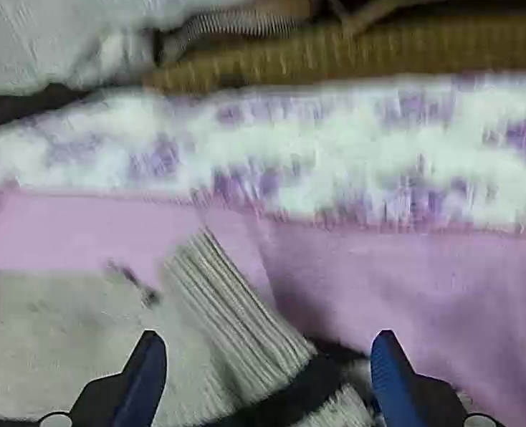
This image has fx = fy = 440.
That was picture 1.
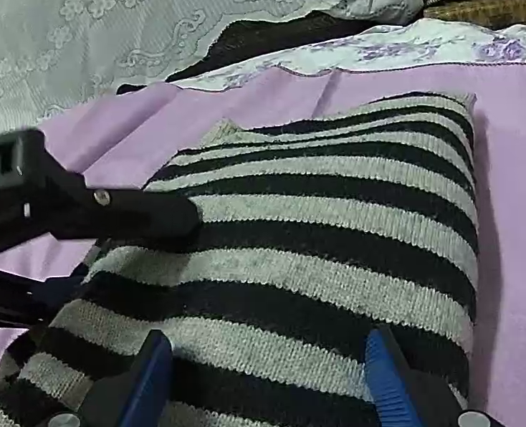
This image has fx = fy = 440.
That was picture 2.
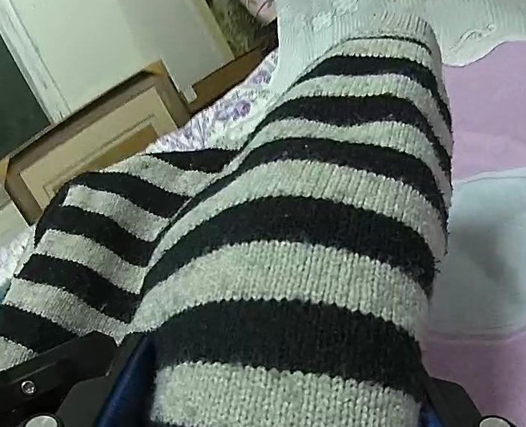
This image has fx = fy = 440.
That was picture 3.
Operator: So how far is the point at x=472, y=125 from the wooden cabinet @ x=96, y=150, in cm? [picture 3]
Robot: Roughly 123.5 cm
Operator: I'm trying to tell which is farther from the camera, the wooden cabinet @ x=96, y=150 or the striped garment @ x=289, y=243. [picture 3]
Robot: The wooden cabinet
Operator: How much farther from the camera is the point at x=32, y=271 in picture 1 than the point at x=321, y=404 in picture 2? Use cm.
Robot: 11.5 cm
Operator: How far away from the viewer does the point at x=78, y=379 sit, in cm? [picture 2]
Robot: Roughly 13.0 cm
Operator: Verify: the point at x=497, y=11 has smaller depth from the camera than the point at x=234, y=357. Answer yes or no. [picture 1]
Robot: No
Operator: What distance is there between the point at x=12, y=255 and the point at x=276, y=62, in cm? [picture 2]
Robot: Roughly 33.6 cm
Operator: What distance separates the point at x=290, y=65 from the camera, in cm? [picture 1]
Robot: Roughly 38.2 cm
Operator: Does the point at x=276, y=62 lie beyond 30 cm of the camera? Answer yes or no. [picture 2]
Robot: Yes
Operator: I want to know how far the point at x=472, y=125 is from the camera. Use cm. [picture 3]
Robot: Roughly 39.0 cm
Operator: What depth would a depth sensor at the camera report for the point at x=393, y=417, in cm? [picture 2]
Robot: Roughly 8.8 cm
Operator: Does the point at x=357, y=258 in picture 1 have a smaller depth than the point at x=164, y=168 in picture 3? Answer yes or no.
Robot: Yes
